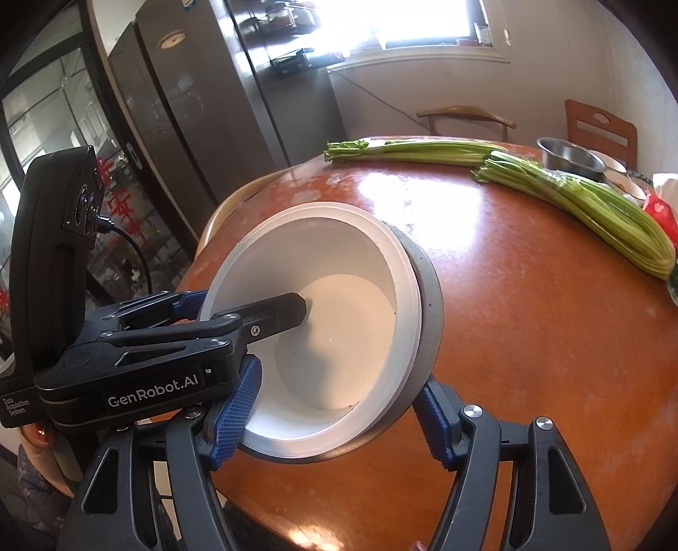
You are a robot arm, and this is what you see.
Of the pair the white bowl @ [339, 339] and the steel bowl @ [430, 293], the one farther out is the white bowl.
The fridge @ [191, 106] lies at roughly 75.6cm from the camera.
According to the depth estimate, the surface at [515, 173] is 33.2cm from the camera.
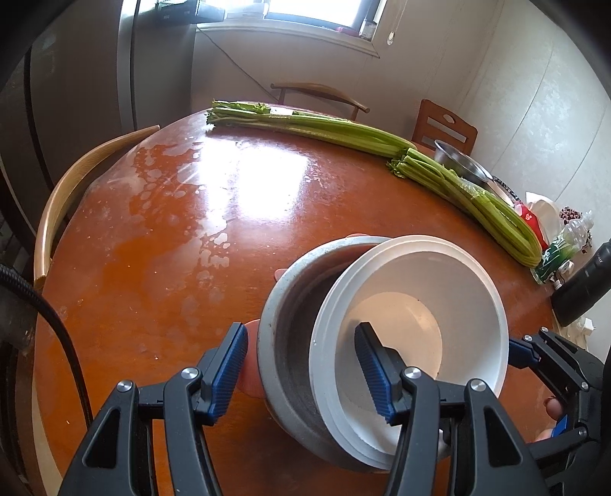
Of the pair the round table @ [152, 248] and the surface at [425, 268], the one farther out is the round table @ [152, 248].
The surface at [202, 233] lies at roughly 21.0cm from the camera.
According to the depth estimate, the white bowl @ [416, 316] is 12.4cm from the camera.
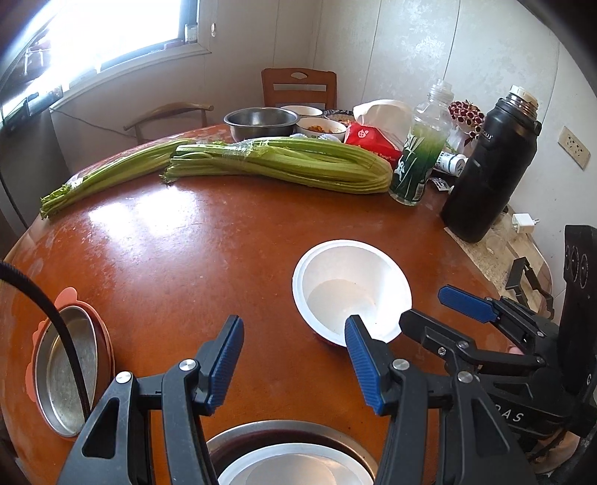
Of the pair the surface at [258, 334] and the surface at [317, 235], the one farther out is the surface at [317, 235].
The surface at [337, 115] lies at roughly 54.0cm from the camera.
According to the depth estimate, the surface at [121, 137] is 81.5cm from the camera.
